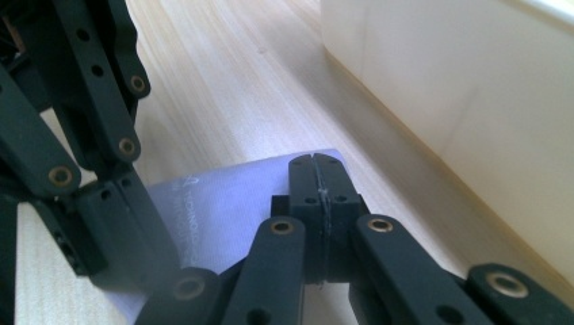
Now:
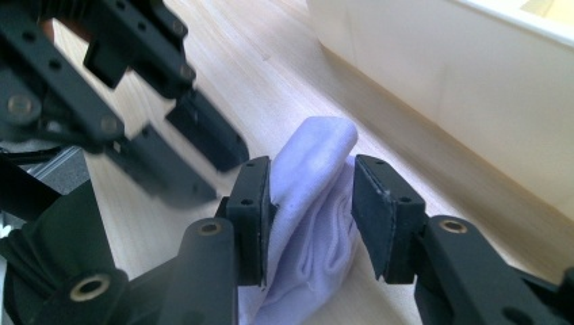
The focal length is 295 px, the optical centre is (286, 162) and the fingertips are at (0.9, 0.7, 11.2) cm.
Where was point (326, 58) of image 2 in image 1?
[328, 65]
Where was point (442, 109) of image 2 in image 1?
[453, 140]
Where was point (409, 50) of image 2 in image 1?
[432, 66]
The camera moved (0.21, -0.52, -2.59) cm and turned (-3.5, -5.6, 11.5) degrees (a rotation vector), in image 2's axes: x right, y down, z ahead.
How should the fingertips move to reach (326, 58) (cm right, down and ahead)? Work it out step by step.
Same point in image 1: (328, 65)
Lens distortion: small
Without the rotation = (328, 65) rotated by (3.5, 5.6, -11.5) degrees = (336, 33)
Disparity in y = 33 - 58 = -25 px
Pixels from centre = 33 - 162 = -129 px
Depth = (focal length · move down - pixels from centre · move ahead) / disparity = (295 · (-0.52) - (-129) · (-2.59)) / (-25) = (-153.4 - 334.11) / (-25) = -487.51 / (-25) = 19.5 cm
Right of the camera = (x - centre x) · depth / focal length = (326 - 286) · 19.5 / 295 = 2.6 cm
Down from the camera = (y - centre y) · depth / focal length = (58 - 162) · 19.5 / 295 = -6.9 cm
Offset = (right, down, depth) - fingertips = (2.6, -6.9, 19.5) - (0.9, 0.7, 11.2) = (1.7, -7.6, 8.3) cm
Would the fingertips close on that exact spot? no
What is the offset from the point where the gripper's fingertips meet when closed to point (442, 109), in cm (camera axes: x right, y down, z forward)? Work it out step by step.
Same point in image 1: (453, 140)
Lens distortion: small
Without the rotation = (453, 140) rotated by (3.5, 5.6, -11.5) degrees = (485, 81)
Disparity in x = 485 - 442 = 43 px
Pixels from centre = 485 - 286 = 199 px
Depth = (focal length · move right - pixels from centre · move ahead) / disparity = (295 · 0.21 - 199 · (-2.59)) / 43 = (61.95 - (-515.41)) / 43 = 577.36 / 43 = 13.4 cm
Right of the camera = (x - centre x) · depth / focal length = (442 - 286) · 13.4 / 295 = 7.1 cm
Down from the camera = (y - centre y) · depth / focal length = (109 - 162) · 13.4 / 295 = -2.4 cm
Offset = (right, down, depth) - fingertips = (7.1, -2.4, 13.4) - (0.9, 0.7, 11.2) = (6.2, -3.1, 2.2) cm
Would the fingertips close on that exact spot? no
